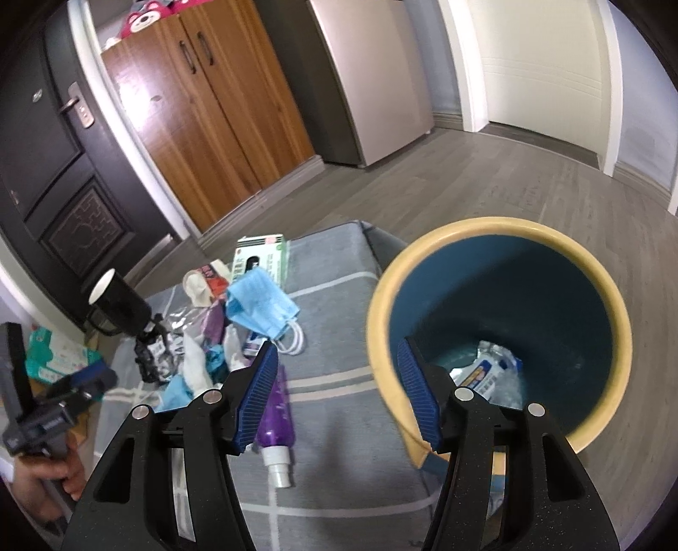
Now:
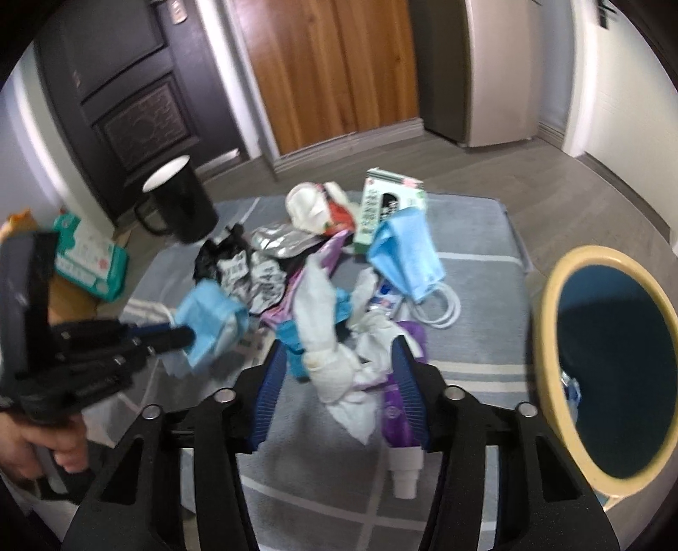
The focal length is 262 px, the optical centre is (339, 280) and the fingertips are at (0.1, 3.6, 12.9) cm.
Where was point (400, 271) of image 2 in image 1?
[253, 320]
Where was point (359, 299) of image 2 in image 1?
[229, 348]
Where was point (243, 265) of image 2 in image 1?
[161, 345]
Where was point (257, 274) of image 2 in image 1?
[173, 348]
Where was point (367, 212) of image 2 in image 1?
[234, 279]
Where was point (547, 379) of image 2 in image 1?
[374, 375]
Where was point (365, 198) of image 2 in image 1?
[234, 267]
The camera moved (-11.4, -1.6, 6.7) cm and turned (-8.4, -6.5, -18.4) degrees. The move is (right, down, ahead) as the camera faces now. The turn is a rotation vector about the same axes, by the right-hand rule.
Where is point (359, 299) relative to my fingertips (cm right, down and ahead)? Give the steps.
In image 1: (229, 348)
Lens distortion: too large to triangulate
Depth by eye ≈ 19.7 cm
Right of the camera = (x − centre x) × depth ÷ focal length = (359 − 339) × 19.7 ÷ 262 = 1.5 cm
Down from the camera = (y − centre y) × depth ÷ focal length = (299 − 280) × 19.7 ÷ 262 = 1.4 cm
Offset = (right, down, depth) − fingertips = (1.5, 1.4, 19.7) − (0.1, 3.6, 12.9) = (1.4, -2.2, 6.8) cm
Between the fingers? no
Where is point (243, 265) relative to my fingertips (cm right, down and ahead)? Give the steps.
In image 1: (161, 345)
Lens distortion: too large to triangulate
Depth by eye ≈ 23.3 cm
Right of the camera ≈ -9.1 cm
Down from the camera ≈ -1.4 cm
Offset = (right, down, depth) − fingertips = (-9.1, -1.4, 23.3) − (0.1, 3.6, 12.9) = (-9.2, -5.0, 10.4) cm
Between the fingers? no
